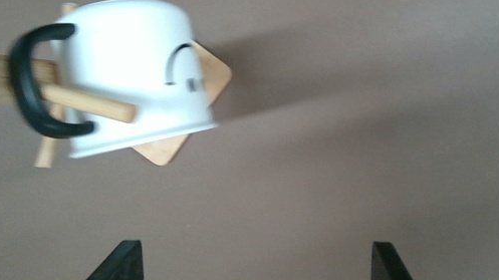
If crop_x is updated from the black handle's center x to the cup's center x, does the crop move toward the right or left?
right
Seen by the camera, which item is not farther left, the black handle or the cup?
the cup
